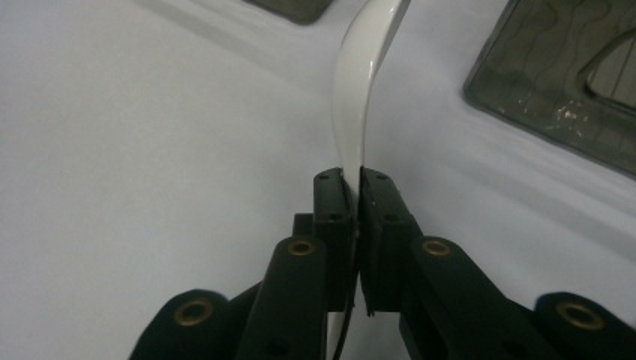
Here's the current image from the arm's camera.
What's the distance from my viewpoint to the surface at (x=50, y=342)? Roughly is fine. 0.13 meters
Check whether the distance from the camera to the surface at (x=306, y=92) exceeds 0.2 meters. No
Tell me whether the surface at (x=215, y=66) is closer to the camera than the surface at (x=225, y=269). No
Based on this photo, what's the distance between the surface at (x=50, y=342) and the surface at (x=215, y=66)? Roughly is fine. 0.14 meters
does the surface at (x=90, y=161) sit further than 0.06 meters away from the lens Yes
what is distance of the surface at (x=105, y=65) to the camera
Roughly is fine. 0.18 meters
